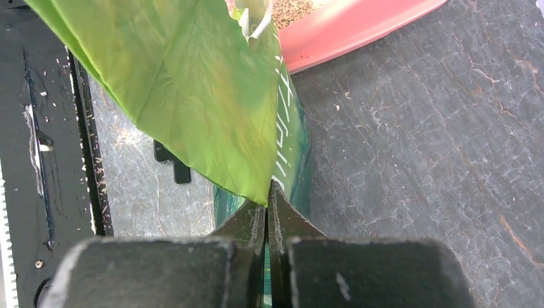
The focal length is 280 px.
**How far is the spot at (310, 218) from where the picture was taken (metres)?**
0.387 metres.

**What's the range from the camera to the spot at (142, 234) (metres)?**
0.384 metres.

**Find the depth of the spot at (36, 139). Measure in metres.**
0.395 metres.

